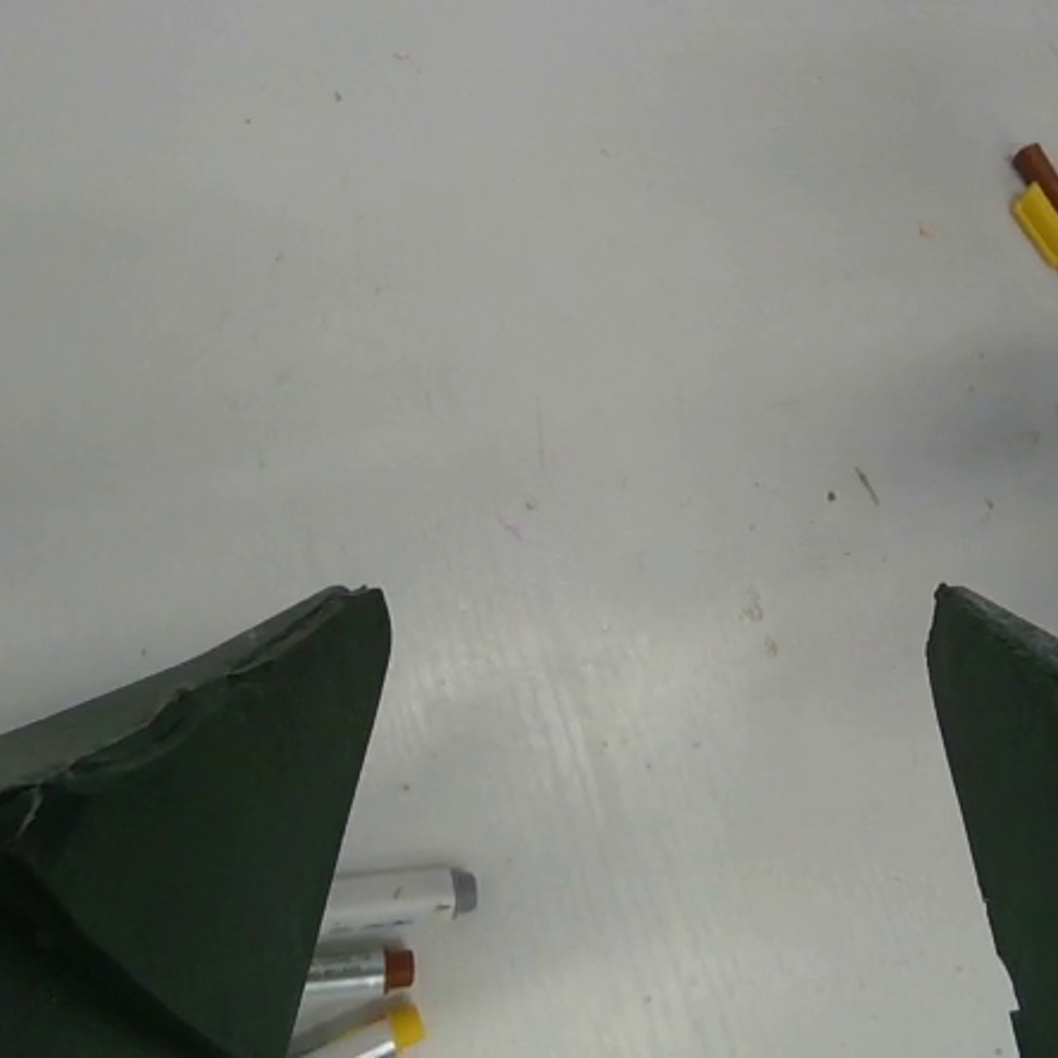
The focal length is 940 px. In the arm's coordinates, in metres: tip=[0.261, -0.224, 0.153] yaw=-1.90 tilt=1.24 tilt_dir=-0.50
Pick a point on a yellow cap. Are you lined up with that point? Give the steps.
Yellow cap: pixel (403, 1021)
Spot straight below the gripper: (461, 693)
Error right in the image ~ -0.010 m
Error up in the image ~ -0.082 m
Image right, in the arm's axes = (cos(yaw), sin(yaw)) = (cos(-1.90), sin(-1.90)) = (-0.323, -0.946)
Image up, in the arm's axes = (-sin(yaw), cos(yaw)) = (0.946, -0.323)
Move = error right * image right + error up * image up = -0.010 * (-0.323, -0.946) + (-0.082) * (0.946, -0.323) = (-0.074, 0.036) m
New position = tip + move = (0.261, -0.224) + (-0.074, 0.036) = (0.187, -0.188) m
Length of the move = sqrt((-0.074)**2 + 0.036**2) = 0.082 m
Lined up (within 0.02 m)? 0.082 >= 0.02, so no
